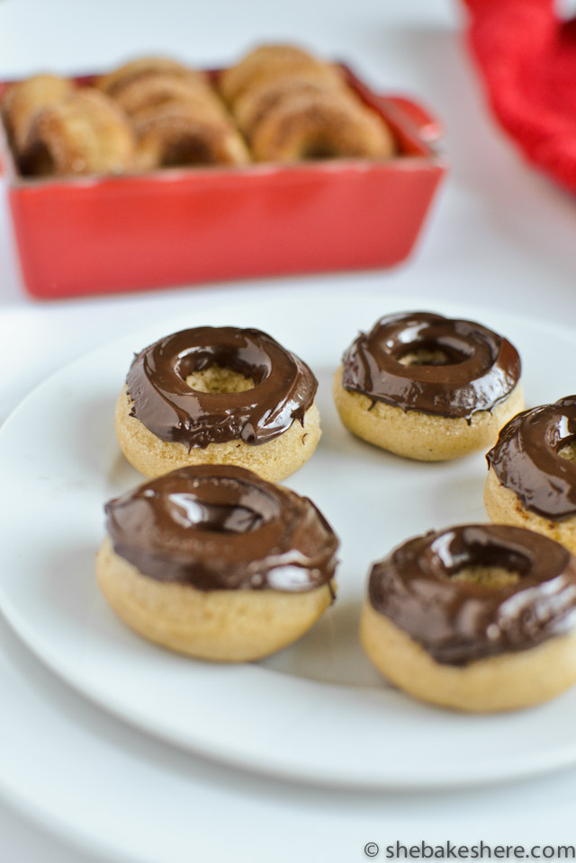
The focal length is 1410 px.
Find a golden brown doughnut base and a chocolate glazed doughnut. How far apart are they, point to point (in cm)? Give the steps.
Golden brown doughnut base: pixel (206, 613), depth ≈ 29.3 cm
Chocolate glazed doughnut: pixel (217, 563), depth ≈ 29.4 cm
Difference across the image ≈ 1.1 cm
Depth difference = 29.4 − 29.3 = 0.1 cm
Total distance = √(difference across the image² + depth difference²) = √(1.1² + 0.1²) = 1.1 cm
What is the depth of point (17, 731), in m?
0.288
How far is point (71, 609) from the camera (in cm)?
30.7
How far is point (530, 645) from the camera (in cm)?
28.6
